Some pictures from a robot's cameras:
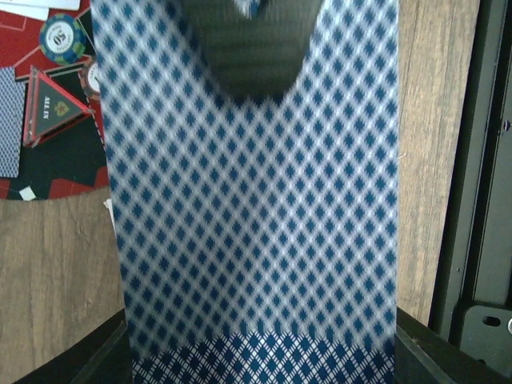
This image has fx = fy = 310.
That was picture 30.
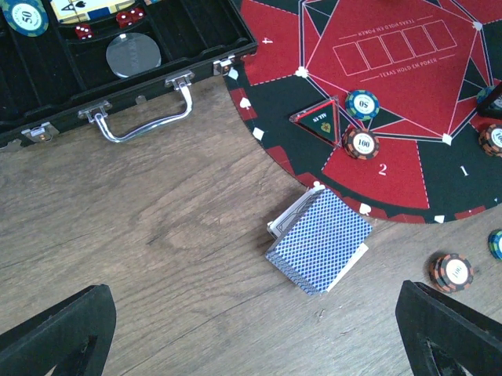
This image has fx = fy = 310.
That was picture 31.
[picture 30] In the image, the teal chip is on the left.
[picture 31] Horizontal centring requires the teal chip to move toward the left.
